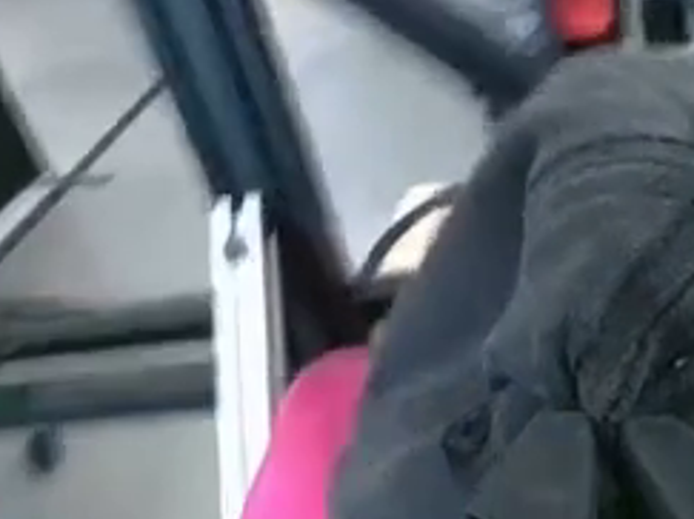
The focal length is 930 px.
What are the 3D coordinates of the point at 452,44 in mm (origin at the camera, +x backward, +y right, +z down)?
(-329, 39, -76)

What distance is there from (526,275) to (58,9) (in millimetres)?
4378

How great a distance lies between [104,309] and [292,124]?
0.20m

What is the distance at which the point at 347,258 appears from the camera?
0.40 metres

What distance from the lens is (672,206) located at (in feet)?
0.38

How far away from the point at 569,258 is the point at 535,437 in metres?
0.03

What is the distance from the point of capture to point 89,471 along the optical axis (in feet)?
5.98

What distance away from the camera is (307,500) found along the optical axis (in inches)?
11.93

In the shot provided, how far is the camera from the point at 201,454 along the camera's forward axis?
1.77m

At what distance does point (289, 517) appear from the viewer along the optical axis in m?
0.30

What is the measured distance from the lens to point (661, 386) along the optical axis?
11.0 cm

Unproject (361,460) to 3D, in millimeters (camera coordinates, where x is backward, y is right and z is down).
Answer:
(-134, 3, 29)

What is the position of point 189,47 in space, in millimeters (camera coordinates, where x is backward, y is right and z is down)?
(-346, -54, -75)

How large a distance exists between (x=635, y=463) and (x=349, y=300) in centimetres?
31.8

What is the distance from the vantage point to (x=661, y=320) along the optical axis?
0.11 metres

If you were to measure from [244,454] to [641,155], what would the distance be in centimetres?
24.0

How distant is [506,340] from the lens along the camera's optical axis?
0.12 meters

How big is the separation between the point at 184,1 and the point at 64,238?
250.5 cm
